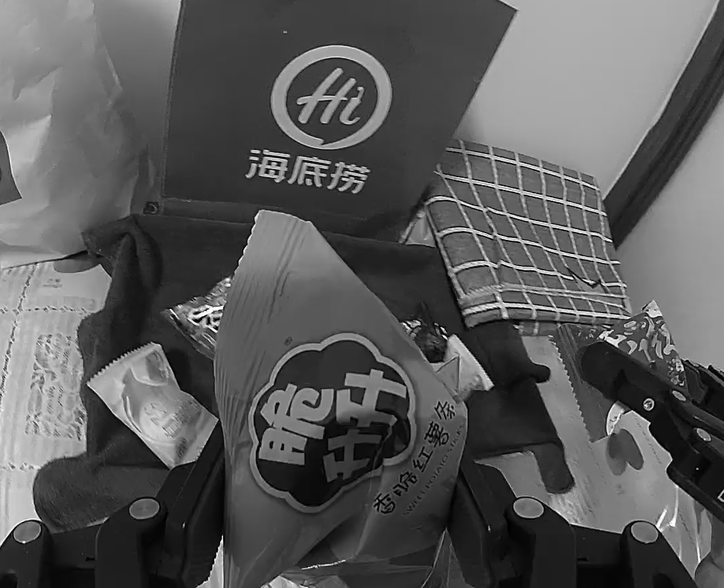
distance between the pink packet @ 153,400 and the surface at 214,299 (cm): 8
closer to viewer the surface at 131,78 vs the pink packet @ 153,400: pink packet @ 153,400
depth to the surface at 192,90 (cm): 24
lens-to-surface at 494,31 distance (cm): 25
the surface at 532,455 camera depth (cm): 25
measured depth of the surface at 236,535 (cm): 8
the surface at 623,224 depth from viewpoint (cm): 64
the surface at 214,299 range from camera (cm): 25
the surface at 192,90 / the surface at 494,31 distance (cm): 22
